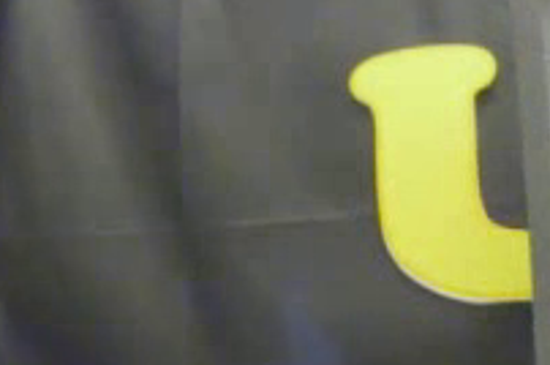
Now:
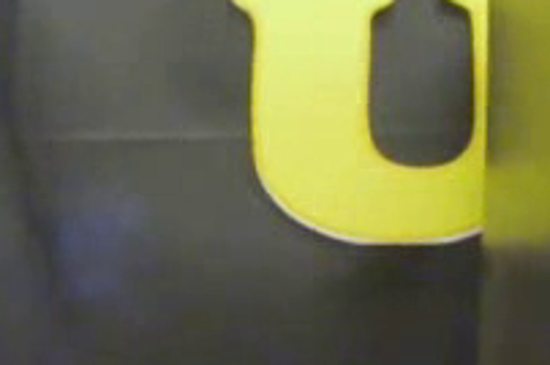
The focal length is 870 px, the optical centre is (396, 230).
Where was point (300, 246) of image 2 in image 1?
[430, 309]
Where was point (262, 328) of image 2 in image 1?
out of view
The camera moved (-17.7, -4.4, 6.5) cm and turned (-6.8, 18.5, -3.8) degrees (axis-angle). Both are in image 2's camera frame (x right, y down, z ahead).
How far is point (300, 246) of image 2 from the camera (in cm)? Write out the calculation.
In image 1: (430, 309)
Lens distortion: too large to triangulate
Depth by eye ≈ 86.0 cm
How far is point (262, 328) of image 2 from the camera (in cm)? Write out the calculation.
In image 1: out of view, so can't triangulate
Depth by eye ≈ 86.1 cm
